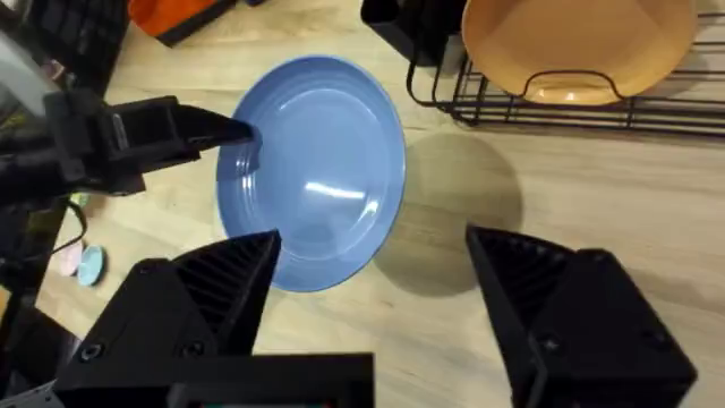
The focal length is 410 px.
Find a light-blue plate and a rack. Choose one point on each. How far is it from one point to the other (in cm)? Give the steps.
Light-blue plate: at (310, 181), depth: about 32.8 cm
Rack: at (685, 112), depth: about 34.0 cm
Offset across the image: about 31.2 cm
Depth offset = 34.0 - 32.8 = 1.2 cm
Total distance = sqrt(offset across the image^2 + depth offset^2) = sqrt(31.2^2 + 1.2^2) = 31.2 cm
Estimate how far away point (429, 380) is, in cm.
43.2
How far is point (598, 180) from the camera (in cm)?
39.2
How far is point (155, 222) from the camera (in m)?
0.739
